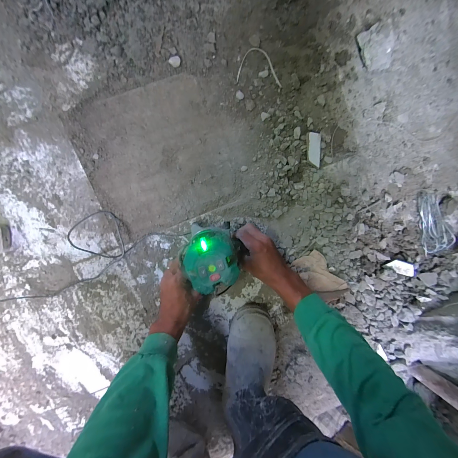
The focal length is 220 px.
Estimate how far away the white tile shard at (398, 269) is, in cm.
50.5
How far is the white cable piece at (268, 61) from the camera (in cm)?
46.4
